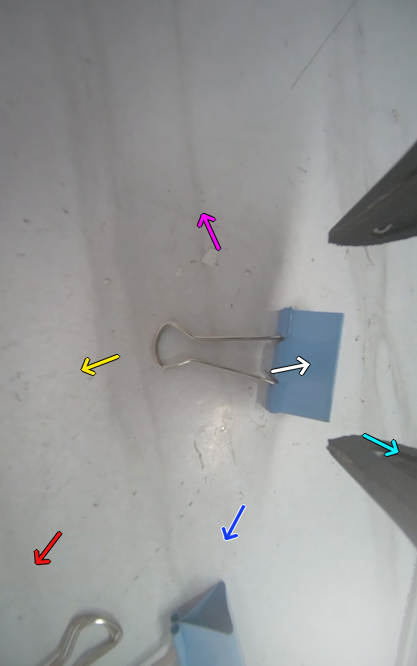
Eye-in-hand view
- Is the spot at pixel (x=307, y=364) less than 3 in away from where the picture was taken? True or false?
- false
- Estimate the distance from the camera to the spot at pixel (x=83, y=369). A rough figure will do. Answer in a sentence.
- I'd say 4 in.
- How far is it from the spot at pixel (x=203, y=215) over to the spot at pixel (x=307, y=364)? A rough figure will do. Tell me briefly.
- approx 3 in
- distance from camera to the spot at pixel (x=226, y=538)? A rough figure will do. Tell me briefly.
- 4 in, roughly.
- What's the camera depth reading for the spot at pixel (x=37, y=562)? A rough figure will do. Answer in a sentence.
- The spot at pixel (x=37, y=562) sits about 3 in away.
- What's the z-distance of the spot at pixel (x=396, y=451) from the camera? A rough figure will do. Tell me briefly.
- Approximately 3 in.
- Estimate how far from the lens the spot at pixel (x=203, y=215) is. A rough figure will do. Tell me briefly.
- Roughly 4 in from the viewpoint.
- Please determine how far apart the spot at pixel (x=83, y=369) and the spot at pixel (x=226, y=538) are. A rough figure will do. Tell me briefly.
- About 4 in apart.
